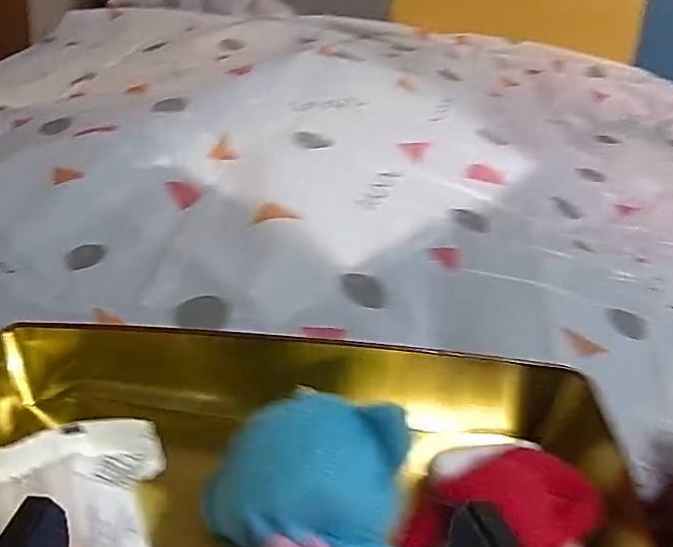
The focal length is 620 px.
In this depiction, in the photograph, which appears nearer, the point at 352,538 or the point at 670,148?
the point at 352,538

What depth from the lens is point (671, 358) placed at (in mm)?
393

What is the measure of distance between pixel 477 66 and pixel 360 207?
1.635 ft

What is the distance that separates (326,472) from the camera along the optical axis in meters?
0.19

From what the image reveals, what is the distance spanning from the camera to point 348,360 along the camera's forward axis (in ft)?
0.90

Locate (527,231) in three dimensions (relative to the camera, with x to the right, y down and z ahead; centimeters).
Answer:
(15.7, -3.6, 48.9)

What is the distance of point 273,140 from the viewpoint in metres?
0.50

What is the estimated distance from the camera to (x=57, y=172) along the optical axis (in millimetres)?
430

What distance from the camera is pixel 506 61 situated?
85.7 cm

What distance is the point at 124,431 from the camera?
0.768 ft

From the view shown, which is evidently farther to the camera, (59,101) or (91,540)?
(59,101)

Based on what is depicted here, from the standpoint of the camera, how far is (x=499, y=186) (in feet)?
1.76

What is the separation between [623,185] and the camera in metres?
0.63

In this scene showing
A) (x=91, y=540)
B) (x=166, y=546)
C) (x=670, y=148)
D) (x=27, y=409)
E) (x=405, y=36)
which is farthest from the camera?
(x=405, y=36)

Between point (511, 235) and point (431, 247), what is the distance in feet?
0.27

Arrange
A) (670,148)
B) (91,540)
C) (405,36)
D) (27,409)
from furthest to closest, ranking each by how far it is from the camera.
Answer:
(405,36), (670,148), (27,409), (91,540)

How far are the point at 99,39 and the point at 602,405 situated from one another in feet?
2.58

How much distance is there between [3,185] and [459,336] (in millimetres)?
343

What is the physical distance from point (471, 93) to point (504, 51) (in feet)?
0.66

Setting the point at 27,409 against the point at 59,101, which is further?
the point at 59,101

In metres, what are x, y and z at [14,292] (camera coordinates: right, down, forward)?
(-0.195, 0.008, 0.341)

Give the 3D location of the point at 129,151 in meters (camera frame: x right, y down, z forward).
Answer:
(-0.160, -0.099, 0.460)

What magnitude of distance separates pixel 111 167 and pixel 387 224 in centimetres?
21.1
